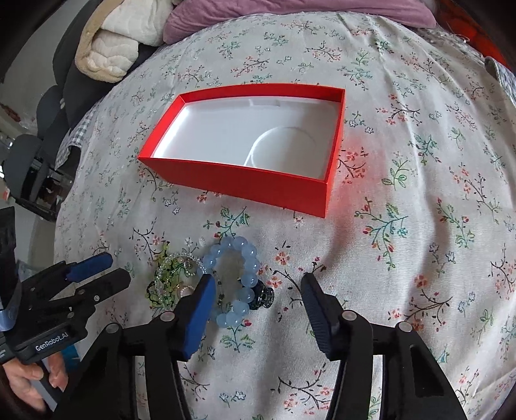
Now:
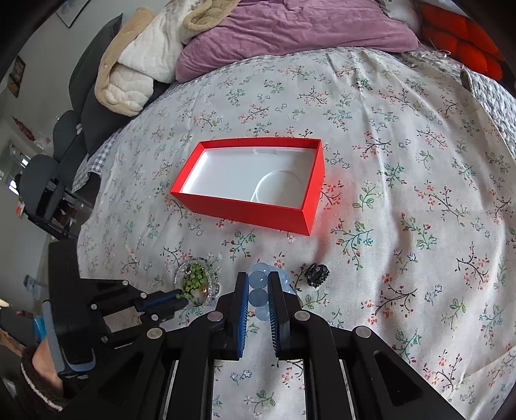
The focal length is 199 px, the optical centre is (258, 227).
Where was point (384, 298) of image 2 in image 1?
[414, 306]
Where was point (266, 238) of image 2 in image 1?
[264, 220]
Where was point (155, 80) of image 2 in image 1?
[140, 43]
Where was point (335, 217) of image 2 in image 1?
[359, 195]
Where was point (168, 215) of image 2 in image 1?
[140, 188]
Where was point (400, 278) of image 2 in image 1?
[436, 283]
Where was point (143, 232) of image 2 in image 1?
[114, 210]
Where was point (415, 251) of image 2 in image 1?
[453, 249]
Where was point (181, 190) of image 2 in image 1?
[153, 154]
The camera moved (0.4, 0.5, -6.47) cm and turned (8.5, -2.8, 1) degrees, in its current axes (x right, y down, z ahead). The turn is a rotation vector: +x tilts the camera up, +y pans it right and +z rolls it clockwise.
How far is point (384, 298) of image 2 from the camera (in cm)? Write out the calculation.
Same point in image 1: (414, 306)
Lens distortion: too large to triangulate
Depth by eye: about 15.8 cm
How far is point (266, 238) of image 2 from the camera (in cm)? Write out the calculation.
Same point in image 1: (264, 220)
Lens distortion: small
Corrected for the turn = (264, 220) rotated by (-8.5, 2.8, -1) degrees = (274, 249)
Parallax in y = 249 - 238 = 11 px
Pixels from centre = 249 - 227 = 22 px
Depth = (focal length * move down - pixels from centre * move ahead) / parallax = (199 * 0.5 - 22 * (-6.47)) / 11 = (99.5 - (-142.34)) / 11 = 241.84 / 11 = 22.0 cm
